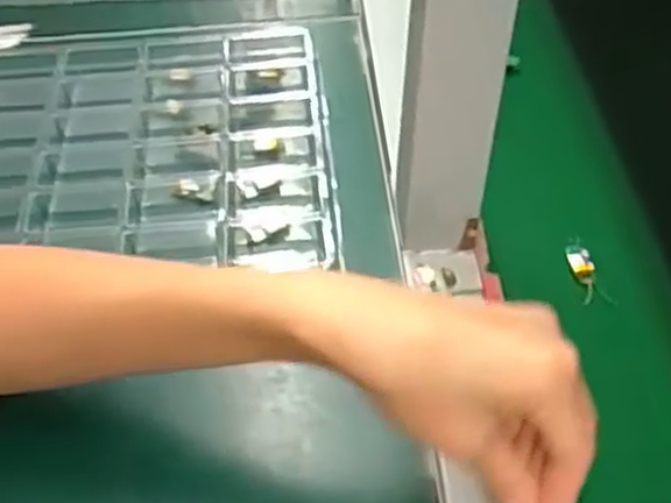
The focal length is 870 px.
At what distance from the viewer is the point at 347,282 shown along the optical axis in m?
0.33

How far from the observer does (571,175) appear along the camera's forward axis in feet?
2.27

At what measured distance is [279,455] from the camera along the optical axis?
412 mm

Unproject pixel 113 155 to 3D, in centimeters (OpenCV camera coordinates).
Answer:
(-14.1, -6.0, 54.2)

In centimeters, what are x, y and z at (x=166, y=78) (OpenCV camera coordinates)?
(-11.8, -11.9, 59.4)

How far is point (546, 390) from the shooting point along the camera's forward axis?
1.059 feet

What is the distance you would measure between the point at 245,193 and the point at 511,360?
0.815ft

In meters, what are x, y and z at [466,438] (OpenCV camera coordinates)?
(0.048, 0.070, 0.329)

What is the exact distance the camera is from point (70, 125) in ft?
1.84

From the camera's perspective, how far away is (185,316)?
33.8 centimetres

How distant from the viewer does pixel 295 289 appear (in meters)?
0.33

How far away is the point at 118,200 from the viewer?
0.52m

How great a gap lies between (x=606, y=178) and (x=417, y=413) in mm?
435

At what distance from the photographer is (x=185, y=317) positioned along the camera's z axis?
1.110 ft
